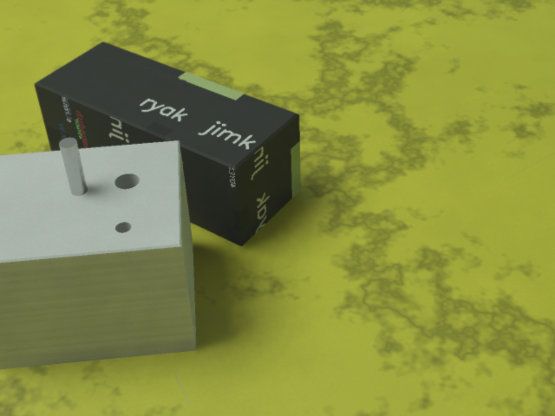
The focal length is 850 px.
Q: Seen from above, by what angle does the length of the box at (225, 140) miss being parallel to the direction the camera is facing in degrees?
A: 53
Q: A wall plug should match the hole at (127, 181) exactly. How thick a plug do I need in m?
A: 0.008
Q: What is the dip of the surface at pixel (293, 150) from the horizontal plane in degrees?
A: 90
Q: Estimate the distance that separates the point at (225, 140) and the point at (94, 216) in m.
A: 0.061
